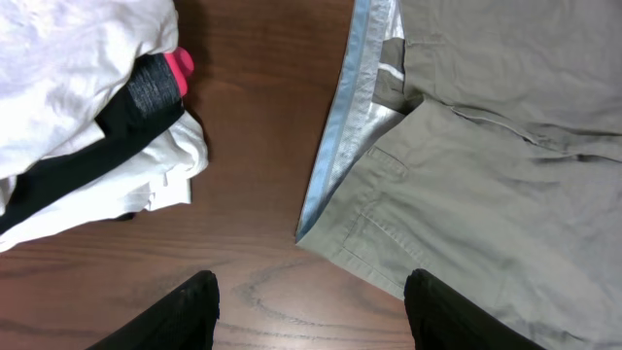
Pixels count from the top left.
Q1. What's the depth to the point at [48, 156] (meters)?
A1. 0.224

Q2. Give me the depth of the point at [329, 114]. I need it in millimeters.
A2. 355

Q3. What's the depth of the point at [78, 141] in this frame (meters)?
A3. 0.228

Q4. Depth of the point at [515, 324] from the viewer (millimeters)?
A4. 354

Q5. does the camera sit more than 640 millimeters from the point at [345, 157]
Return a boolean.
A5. False

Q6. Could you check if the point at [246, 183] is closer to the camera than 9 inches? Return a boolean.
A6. False

